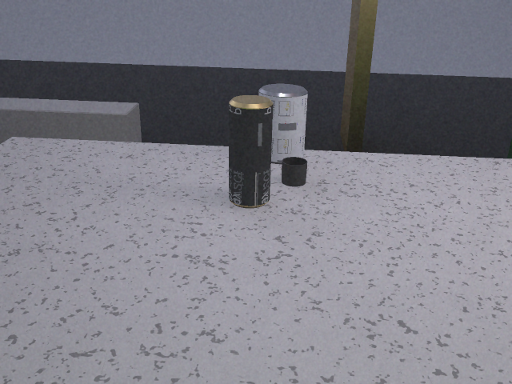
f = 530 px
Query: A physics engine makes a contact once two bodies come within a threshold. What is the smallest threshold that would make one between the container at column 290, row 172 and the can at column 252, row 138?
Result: 0.047 m
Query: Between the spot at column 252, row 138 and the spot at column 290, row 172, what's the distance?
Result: 0.119 m
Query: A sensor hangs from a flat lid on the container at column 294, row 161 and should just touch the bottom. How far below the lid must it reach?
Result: 0.024 m
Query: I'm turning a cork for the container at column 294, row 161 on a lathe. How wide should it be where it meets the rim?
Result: 0.033 m
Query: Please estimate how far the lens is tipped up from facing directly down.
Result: 66°
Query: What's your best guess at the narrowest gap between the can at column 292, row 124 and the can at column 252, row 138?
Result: 0.113 m
